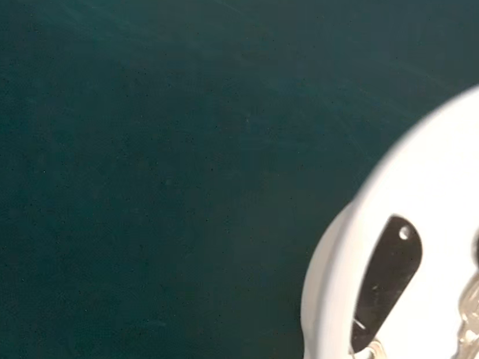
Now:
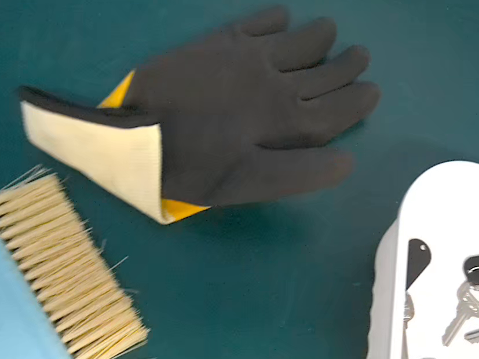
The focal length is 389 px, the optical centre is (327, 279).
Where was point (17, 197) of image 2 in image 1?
out of view
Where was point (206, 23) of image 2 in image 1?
out of view
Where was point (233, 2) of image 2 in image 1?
out of view
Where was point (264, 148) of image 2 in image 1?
out of view
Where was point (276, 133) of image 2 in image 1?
out of view
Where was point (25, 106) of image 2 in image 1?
out of view
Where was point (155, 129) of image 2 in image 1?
out of view
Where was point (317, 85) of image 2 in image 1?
out of view
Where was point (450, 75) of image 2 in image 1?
out of view
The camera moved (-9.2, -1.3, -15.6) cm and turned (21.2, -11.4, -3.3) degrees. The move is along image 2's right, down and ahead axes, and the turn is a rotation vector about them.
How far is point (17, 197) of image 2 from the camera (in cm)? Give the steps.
Same point in image 1: out of view, so can't triangulate
Depth by eye ≈ 21.5 cm
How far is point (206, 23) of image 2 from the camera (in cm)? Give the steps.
Same point in image 1: out of view, so can't triangulate
Depth by eye ≈ 27.0 cm
